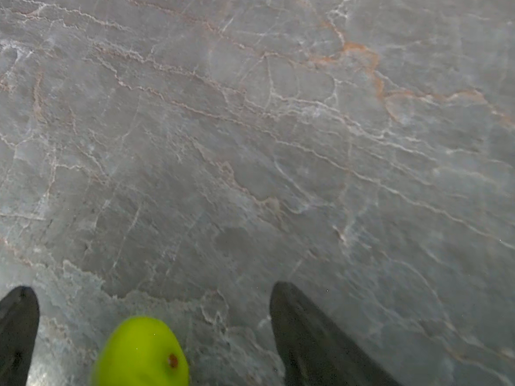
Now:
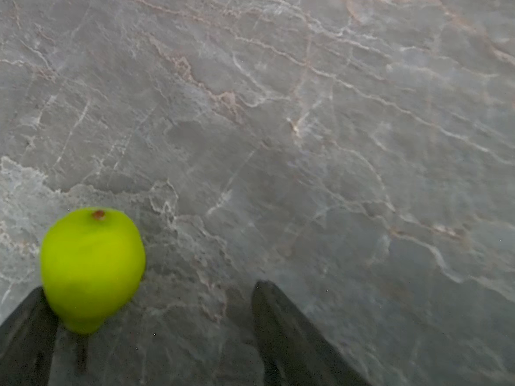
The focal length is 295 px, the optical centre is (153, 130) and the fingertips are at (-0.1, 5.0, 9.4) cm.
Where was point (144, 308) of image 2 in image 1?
out of view
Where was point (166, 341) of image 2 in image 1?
out of view
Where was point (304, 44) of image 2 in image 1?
[345, 147]
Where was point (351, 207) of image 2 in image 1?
[407, 325]
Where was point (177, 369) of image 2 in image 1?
out of view
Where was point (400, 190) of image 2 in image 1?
[459, 308]
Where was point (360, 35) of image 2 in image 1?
[402, 137]
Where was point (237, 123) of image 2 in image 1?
[283, 231]
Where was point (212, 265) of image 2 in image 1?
[266, 382]
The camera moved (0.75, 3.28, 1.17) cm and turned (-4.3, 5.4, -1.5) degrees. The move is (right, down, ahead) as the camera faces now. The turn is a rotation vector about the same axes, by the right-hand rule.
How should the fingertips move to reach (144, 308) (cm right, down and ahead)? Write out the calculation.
Match in image 1: out of view, so can't triangulate
Depth ≈ 9.9 cm
Right of the camera ≈ -0.3 cm
Down from the camera ≈ 5.6 cm
From the fingertips = (right, down, depth) - fingertips = (-0.3, 5.6, 9.9) - (-0.1, 5.0, 9.4) = (-0.2, 0.6, 0.5) cm
Would the fingertips close on that exact spot? yes
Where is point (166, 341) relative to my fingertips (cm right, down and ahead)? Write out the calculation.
Match in image 1: out of view, so can't triangulate
Depth ≈ 9.6 cm
Right of the camera ≈ 0.4 cm
Down from the camera ≈ 6.4 cm
From the fingertips = (right, down, depth) - fingertips = (0.4, 6.4, 9.6) - (-0.1, 5.0, 9.4) = (0.5, 1.4, 0.2) cm
Would the fingertips close on that exact spot? maybe
